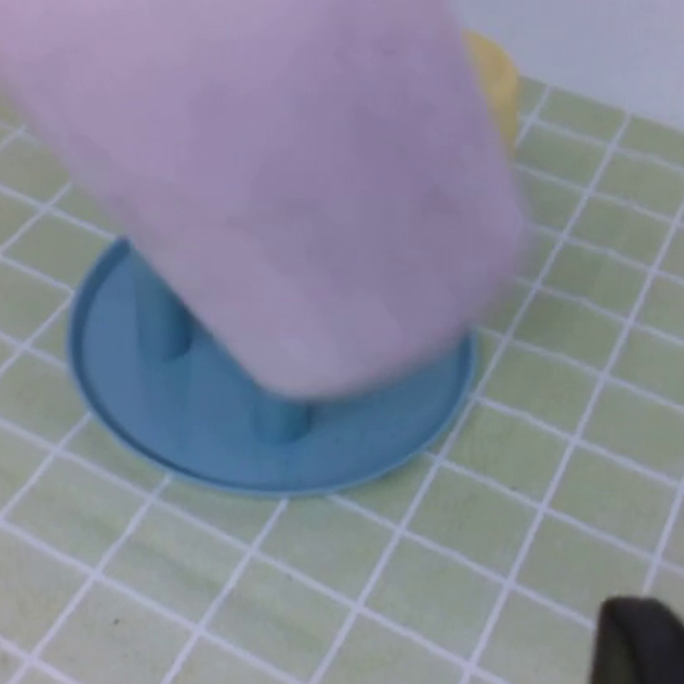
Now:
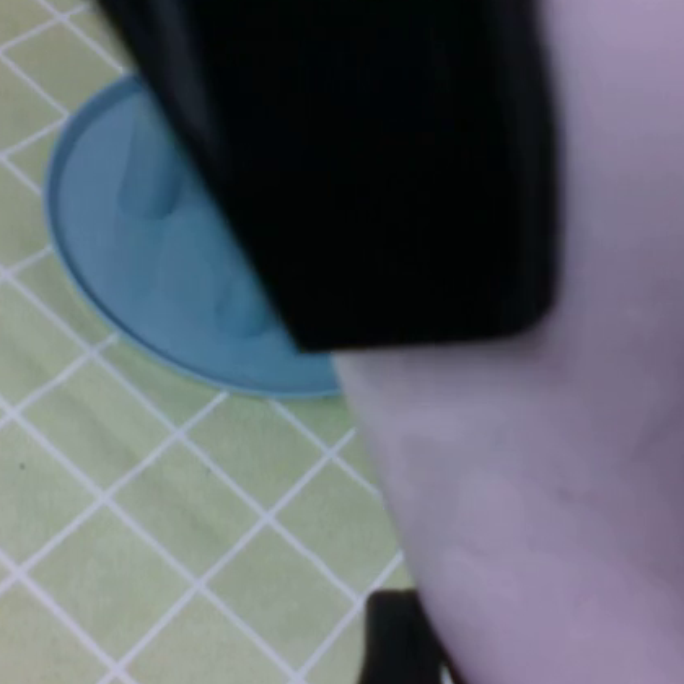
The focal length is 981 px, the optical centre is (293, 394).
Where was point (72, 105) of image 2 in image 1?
[75, 281]
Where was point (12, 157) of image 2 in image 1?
[34, 343]
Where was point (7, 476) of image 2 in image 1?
[105, 635]
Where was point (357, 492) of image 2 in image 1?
[435, 559]
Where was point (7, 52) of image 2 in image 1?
[7, 253]
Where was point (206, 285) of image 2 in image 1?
[239, 406]
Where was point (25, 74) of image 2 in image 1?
[27, 266]
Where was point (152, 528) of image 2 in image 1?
[251, 647]
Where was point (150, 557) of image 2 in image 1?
[257, 675]
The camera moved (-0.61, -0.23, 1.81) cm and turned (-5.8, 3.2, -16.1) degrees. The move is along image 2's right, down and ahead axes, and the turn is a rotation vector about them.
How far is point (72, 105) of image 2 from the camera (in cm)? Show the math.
In image 1: (75, 281)
Lens distortion: small
With the camera's turn undone = (75, 281) rotated by (5.8, -3.2, 16.1) degrees = (68, 112)
Disparity in y = 112 − 105 = 7 px, too small to triangulate
Depth ≈ 49.2 cm
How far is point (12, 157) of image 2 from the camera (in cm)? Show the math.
In image 1: (34, 343)
Lens distortion: small
With the camera's turn undone = (34, 343) rotated by (5.8, -3.2, 16.1) degrees = (10, 162)
Disparity in y = 162 − 157 = 5 px, too small to triangulate
Depth ≈ 46.6 cm
